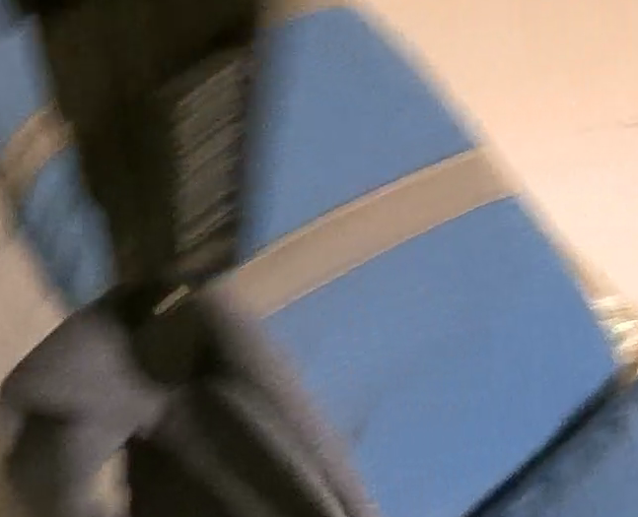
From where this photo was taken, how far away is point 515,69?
0.909m
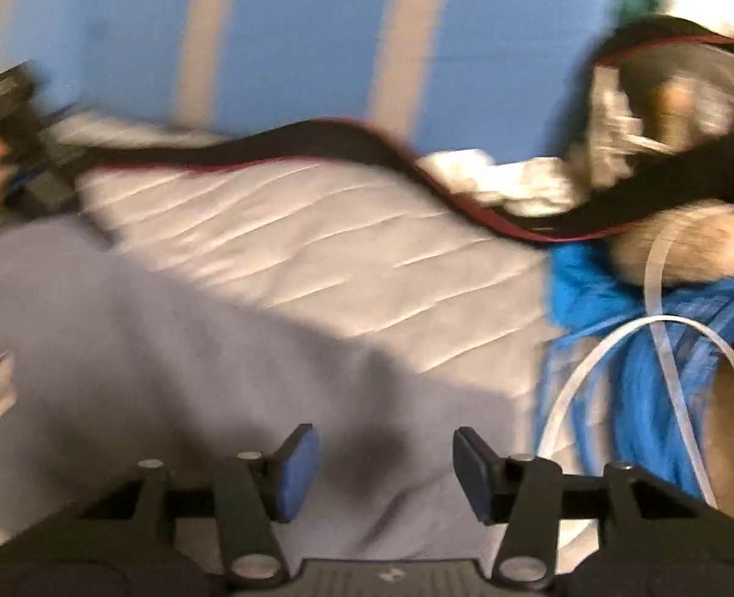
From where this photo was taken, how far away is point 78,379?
0.219m
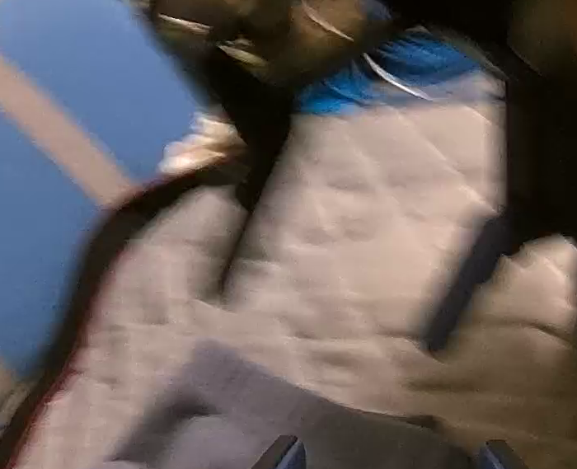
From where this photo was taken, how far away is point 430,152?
0.502m
